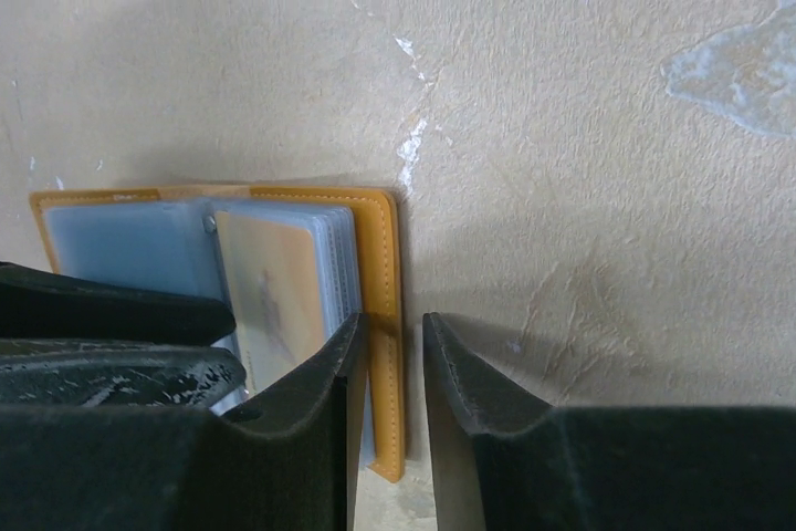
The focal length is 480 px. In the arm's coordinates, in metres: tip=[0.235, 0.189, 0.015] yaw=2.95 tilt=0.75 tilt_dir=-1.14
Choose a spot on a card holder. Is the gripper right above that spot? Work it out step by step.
Card holder: at (386, 332)
Where the gripper would land: (396, 320)
Error right in the picture ≈ -0.003 m
Error up in the picture ≈ -0.005 m
Picture right, in the arm's axes = (cos(yaw), sin(yaw)) = (cos(2.95), sin(2.95)) = (-0.982, 0.190)
Picture up, in the arm's axes = (-sin(yaw), cos(yaw)) = (-0.190, -0.982)
Move = error right · picture right + error up · picture up = -0.003 · (-0.982, 0.190) + (-0.005) · (-0.190, -0.982) = (0.004, 0.004) m
New position = tip + move = (0.235, 0.189) + (0.004, 0.004) = (0.239, 0.193) m
Distance to move = √(0.004² + 0.004²) = 0.006 m
Lined up (within 0.02 m)? 0.006 < 0.02, so yes
